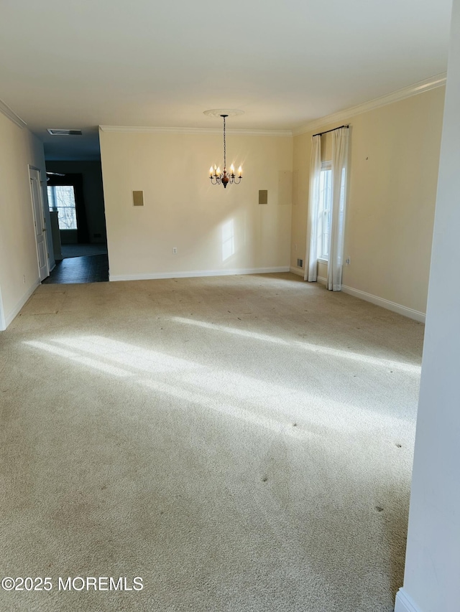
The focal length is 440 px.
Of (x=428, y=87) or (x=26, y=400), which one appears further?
(x=428, y=87)

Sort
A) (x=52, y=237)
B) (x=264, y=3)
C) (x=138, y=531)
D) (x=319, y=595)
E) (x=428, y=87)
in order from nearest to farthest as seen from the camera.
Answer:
(x=319, y=595) → (x=138, y=531) → (x=264, y=3) → (x=428, y=87) → (x=52, y=237)

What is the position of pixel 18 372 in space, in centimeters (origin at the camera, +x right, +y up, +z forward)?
(-186, -59, 389)

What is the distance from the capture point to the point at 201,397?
3408 millimetres

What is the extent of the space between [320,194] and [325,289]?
1.68m

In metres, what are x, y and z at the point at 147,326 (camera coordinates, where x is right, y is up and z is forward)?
(-0.98, -0.25, 5.29)

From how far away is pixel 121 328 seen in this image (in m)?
5.24

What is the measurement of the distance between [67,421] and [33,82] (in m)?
3.72

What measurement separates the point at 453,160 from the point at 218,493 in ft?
6.10

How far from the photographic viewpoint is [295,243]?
8.87 metres

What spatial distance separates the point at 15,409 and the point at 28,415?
17 cm

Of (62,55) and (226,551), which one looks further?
(62,55)

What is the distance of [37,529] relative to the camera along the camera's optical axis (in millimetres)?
2043

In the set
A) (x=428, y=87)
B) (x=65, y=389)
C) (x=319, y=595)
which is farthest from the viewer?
(x=428, y=87)

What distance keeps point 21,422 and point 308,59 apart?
3920 mm

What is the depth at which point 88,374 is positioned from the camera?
386 centimetres

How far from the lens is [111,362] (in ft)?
13.6

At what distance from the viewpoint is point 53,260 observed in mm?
10359

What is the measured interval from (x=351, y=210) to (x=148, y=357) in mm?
4127

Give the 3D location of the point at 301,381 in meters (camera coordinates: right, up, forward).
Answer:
(0.59, -0.63, 3.68)

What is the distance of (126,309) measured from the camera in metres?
6.11

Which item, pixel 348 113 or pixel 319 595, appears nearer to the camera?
pixel 319 595

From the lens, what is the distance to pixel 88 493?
2297mm
